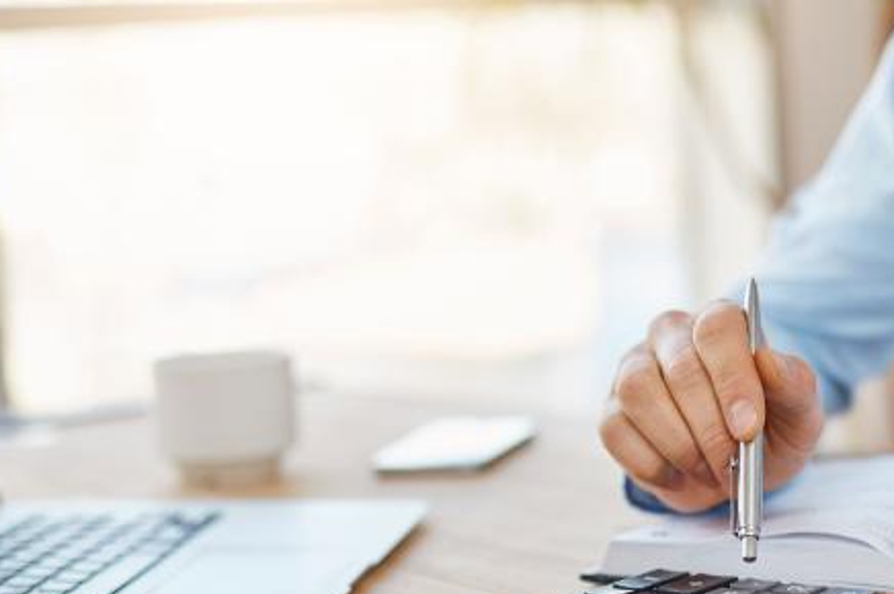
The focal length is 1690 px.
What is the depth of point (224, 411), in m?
1.35
